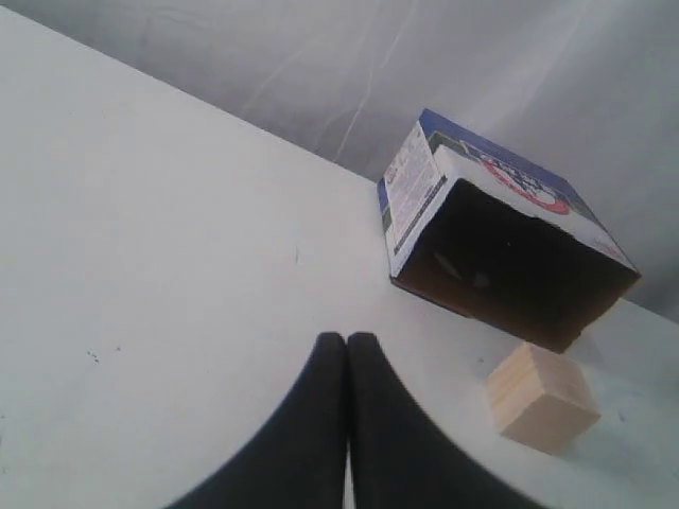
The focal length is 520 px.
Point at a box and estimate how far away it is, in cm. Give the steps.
Pixel: (499, 256)
Opposite edges: (380, 180), (616, 302)
Apparent size = √((616 - 380)² + (302 - 180)²) = 266 px
Physical size ≈ 31.5 cm
Depth = focal length × physical size / apparent size = 520 × 31.5 / 266 = 61.6 cm
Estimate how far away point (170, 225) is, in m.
0.451
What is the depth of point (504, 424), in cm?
44.4
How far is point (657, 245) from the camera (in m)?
0.881
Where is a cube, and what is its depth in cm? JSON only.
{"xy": [541, 398], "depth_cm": 42.2}
